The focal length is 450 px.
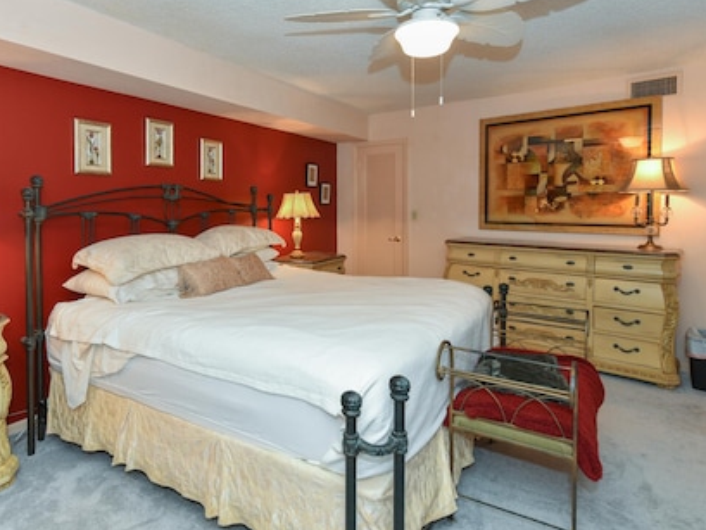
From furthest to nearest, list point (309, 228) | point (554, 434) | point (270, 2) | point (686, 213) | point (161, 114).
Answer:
point (309, 228) > point (686, 213) > point (161, 114) > point (270, 2) > point (554, 434)

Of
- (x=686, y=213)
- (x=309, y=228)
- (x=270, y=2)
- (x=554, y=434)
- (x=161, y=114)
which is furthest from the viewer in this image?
(x=309, y=228)

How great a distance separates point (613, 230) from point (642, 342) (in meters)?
1.05

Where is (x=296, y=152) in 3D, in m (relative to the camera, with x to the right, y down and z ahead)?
(-0.70, -1.33, 5.17)

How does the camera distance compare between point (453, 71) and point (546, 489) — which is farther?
point (453, 71)

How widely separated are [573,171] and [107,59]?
165 inches

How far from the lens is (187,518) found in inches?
84.2

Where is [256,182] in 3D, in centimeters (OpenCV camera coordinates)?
(-103, -88, 458)

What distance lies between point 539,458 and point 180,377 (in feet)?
6.88

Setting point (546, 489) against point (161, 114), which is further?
point (161, 114)

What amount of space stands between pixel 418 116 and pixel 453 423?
4.06 metres

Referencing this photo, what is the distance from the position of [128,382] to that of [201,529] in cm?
79

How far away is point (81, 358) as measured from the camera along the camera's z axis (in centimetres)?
243

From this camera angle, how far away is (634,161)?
4.28m

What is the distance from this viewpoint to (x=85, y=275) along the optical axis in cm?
271

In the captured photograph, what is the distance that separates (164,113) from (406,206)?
3.11 m

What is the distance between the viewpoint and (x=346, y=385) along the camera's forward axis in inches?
67.4

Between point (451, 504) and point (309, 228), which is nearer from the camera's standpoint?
point (451, 504)

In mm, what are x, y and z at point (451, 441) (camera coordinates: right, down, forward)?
(436, 810, 2266)

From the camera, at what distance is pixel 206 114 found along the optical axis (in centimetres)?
390

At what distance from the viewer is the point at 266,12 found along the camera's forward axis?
259 centimetres

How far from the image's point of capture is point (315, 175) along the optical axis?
5.54 metres

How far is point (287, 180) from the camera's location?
5.06 metres
